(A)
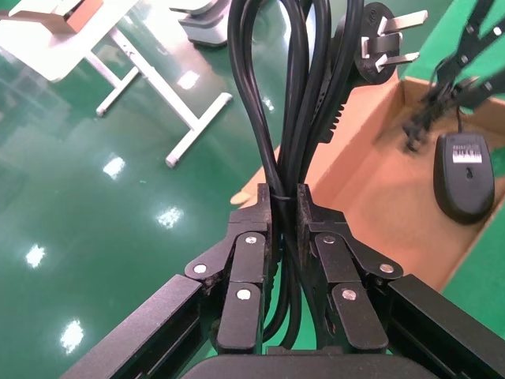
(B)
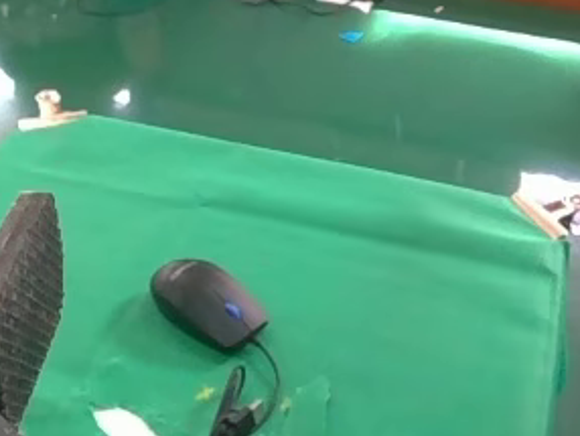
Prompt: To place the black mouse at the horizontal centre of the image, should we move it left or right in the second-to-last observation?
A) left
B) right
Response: A) left

